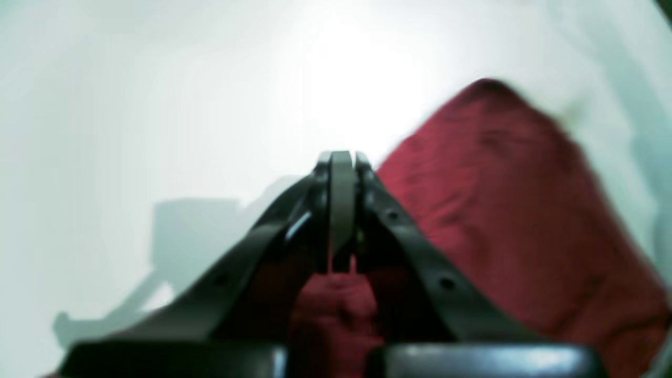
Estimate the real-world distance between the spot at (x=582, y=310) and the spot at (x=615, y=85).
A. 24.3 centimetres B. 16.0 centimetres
A. 24.3 centimetres
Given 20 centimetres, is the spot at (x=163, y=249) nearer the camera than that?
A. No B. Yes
B. Yes
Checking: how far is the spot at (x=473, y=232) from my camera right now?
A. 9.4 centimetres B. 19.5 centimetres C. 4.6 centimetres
B. 19.5 centimetres
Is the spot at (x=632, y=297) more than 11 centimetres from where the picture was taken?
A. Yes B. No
A. Yes
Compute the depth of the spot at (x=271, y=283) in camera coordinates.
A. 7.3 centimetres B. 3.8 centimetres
A. 7.3 centimetres
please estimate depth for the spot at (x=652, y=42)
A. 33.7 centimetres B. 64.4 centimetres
A. 33.7 centimetres
